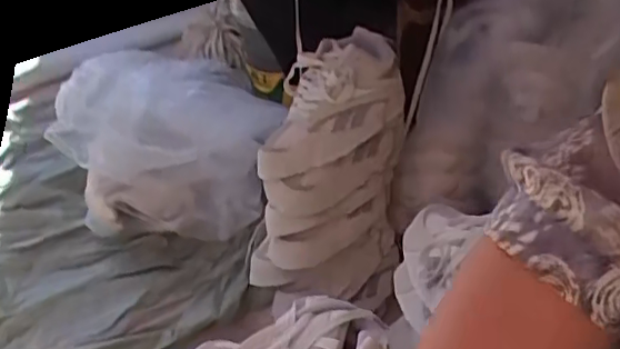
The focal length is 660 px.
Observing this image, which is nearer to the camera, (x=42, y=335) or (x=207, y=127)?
(x=42, y=335)

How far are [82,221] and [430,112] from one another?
0.604 meters

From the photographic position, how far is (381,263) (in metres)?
0.941

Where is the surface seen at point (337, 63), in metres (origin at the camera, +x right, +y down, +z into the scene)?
(0.036, -0.146, 0.872)

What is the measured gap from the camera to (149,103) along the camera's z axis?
1106 mm

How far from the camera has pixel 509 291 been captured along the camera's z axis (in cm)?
28.0

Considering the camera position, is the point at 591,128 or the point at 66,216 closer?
the point at 591,128

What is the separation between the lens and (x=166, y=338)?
940 millimetres

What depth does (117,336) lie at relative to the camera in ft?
3.126

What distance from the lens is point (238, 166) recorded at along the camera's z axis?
110.2 cm

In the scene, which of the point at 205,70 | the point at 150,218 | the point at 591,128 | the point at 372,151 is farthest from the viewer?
the point at 205,70

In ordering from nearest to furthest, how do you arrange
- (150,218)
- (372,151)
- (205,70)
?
(372,151)
(150,218)
(205,70)

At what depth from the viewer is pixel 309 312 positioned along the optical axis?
58.3cm

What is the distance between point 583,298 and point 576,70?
675 millimetres

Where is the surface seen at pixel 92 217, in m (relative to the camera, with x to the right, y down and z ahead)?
(-0.355, 0.070, 1.082)

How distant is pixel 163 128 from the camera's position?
1.119 metres

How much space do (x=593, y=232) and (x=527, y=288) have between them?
0.116ft

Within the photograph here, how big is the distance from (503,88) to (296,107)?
313mm

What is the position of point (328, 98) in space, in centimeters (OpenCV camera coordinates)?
(2.3, -9.6, 83.5)

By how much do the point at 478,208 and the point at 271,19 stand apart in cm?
45.4

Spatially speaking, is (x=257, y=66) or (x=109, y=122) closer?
(x=109, y=122)

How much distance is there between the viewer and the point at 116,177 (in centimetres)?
105.6

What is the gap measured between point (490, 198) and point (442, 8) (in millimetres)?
343
